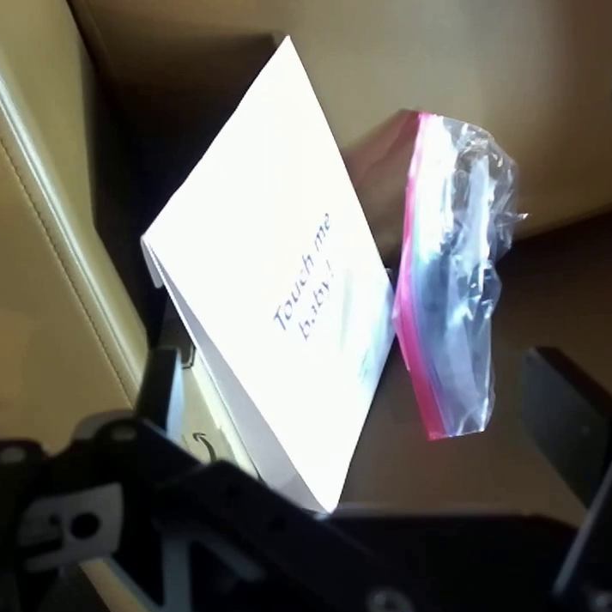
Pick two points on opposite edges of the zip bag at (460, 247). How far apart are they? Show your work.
True size ≈ 25.7 cm
Endpoints: (447, 438), (469, 124)
Size in pixels = √((469 - 447)² + (438 - 124)²) = 315 px
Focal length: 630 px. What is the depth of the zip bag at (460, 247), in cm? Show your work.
Distance from the camera = focal length · true size / size in pixels = 630 · 25.7 / 315 = 51.4 cm
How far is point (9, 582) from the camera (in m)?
0.083
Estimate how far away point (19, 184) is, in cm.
28.5
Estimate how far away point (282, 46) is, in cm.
45.0
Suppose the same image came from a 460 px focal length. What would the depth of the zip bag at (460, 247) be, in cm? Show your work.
Distance from the camera = focal length · true size / size in pixels = 460 · 25.7 / 315 = 37.5 cm
